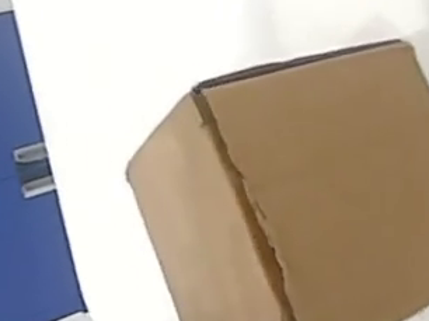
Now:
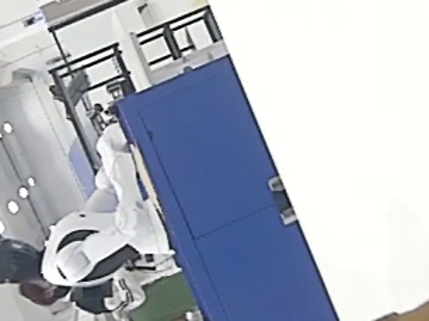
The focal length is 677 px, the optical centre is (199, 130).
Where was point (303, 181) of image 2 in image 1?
[66, 127]
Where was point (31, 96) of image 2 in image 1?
out of view
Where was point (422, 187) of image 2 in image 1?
hidden
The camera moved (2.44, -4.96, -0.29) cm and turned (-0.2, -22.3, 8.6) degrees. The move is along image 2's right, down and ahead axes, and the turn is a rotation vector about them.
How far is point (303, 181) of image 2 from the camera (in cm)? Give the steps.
Same point in image 1: (66, 127)
Lens distortion: small
Corrected for the turn = (66, 127) rotated by (0.2, 22.3, -8.6) degrees = (333, 125)
Disparity in y = 125 - 181 = -56 px
Pixels from centre = 125 - 130 = -5 px
Depth = (focal length * move down - pixels from centre * move ahead) / disparity = (677 * (-4.96) - (-5) * (-0.29)) / (-56) = (-3357.92 - 1.45) / (-56) = -3359.37 / (-56) = 60.0 cm
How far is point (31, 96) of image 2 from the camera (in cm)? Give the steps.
Same point in image 1: out of view, so can't triangulate
Estimated depth ≈ 725.8 cm
